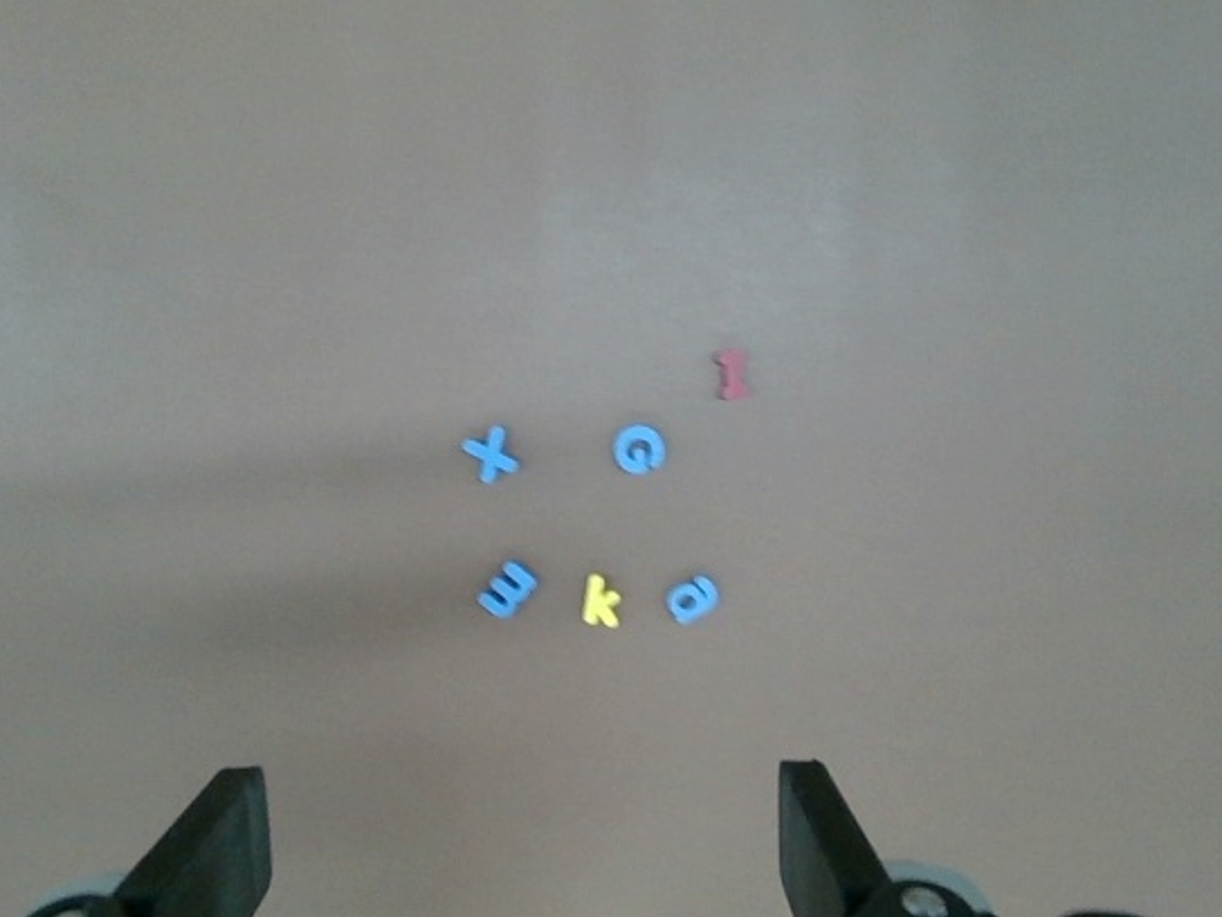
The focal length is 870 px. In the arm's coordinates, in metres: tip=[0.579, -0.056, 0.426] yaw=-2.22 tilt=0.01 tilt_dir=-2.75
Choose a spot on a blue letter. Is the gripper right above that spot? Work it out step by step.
Blue letter: at (515, 585)
Going straight down, the gripper lands at: (556, 470)
Error right in the image ≈ -0.029 m
Error up in the image ≈ -0.079 m
Image right, in the arm's axes = (cos(yaw), sin(yaw)) = (cos(-2.22), sin(-2.22)) = (-0.605, -0.797)
Image up, in the arm's axes = (-sin(yaw), cos(yaw)) = (0.797, -0.605)
Move = error right × image right + error up × image up = -0.029 × (-0.605, -0.797) + (-0.079) × (0.797, -0.605) = (-0.045, 0.071) m
New position = tip + move = (0.579, -0.056) + (-0.045, 0.071) = (0.534, 0.015) m
Length of the move = √((-0.045)² + 0.071²) = 0.084 m
Lined up (within 0.02 m)? 0.084 ≥ 0.02, so no
